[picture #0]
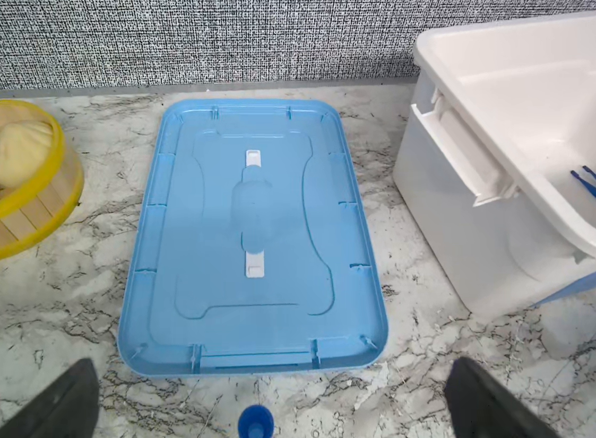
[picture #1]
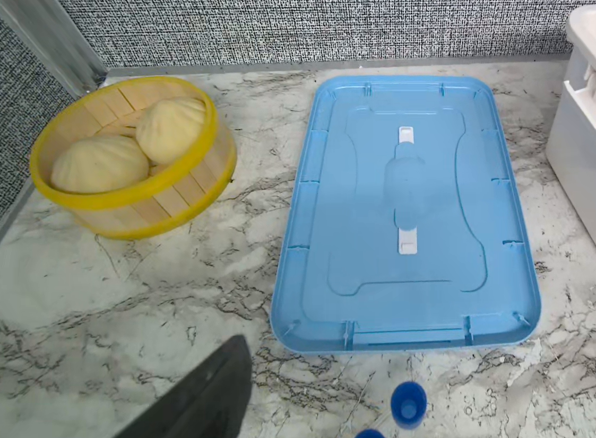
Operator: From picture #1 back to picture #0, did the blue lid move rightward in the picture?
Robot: no
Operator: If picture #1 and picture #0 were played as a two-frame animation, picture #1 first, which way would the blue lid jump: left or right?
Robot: left
